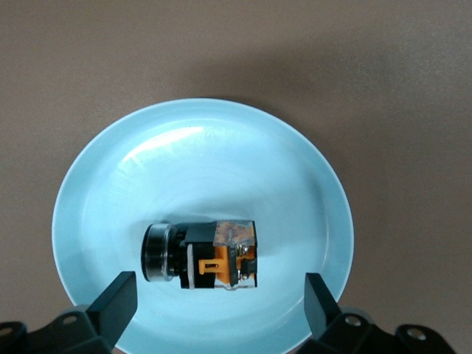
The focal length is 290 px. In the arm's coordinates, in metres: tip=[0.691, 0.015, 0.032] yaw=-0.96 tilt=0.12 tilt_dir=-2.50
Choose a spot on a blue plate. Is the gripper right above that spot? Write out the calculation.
Blue plate: at (194, 158)
Spot straight below the gripper: (220, 288)
Offset right in the image ≈ -0.015 m
Offset up in the image ≈ 0.071 m
Image right, in the arm's axes = (cos(yaw), sin(yaw)) = (cos(-0.96), sin(-0.96)) = (0.574, -0.819)
Image up, in the arm's axes = (-sin(yaw), cos(yaw)) = (0.819, 0.574)
Move = offset right · image right + offset up · image up = -0.015 · (0.574, -0.819) + 0.071 · (0.819, 0.574) = (0.050, 0.053) m
New position = tip + move = (0.691, 0.015) + (0.050, 0.053) = (0.741, 0.068) m
Distance to move = √(0.050² + 0.053²) = 0.073 m
Lined up (within 0.02 m)? 0.073 ≥ 0.02, so no
